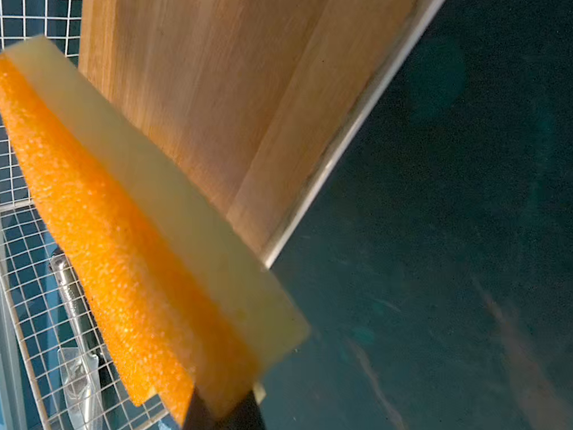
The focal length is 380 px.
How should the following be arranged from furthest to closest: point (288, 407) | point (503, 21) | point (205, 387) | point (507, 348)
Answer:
point (288, 407) → point (507, 348) → point (503, 21) → point (205, 387)

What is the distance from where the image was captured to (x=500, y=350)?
0.12 m

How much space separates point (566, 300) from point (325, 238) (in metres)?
0.07

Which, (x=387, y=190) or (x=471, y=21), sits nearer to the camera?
(x=471, y=21)

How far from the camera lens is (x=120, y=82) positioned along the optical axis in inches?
8.46

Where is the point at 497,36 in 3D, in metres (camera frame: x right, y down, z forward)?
(0.049, -0.040, 0.097)

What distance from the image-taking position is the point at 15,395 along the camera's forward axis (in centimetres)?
54.2

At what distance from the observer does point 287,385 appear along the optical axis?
0.19 metres

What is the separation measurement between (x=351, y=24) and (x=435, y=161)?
43mm

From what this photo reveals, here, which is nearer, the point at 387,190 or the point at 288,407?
the point at 387,190

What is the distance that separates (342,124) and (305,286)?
6.8cm

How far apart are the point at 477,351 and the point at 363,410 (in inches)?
2.19

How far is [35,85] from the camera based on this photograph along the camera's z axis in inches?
3.59

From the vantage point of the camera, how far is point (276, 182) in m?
0.15

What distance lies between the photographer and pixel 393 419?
15.4 cm

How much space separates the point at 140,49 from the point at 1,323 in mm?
412

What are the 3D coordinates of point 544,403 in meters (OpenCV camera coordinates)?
(0.063, 0.044, 0.118)

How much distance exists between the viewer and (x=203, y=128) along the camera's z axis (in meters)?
0.17

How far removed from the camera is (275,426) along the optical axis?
207 millimetres

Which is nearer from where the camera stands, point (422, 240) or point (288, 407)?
point (422, 240)

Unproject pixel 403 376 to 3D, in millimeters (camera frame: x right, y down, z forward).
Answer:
(37, 49, 145)

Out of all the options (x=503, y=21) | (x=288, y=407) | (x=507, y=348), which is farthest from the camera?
(x=288, y=407)

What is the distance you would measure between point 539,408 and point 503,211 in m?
0.05
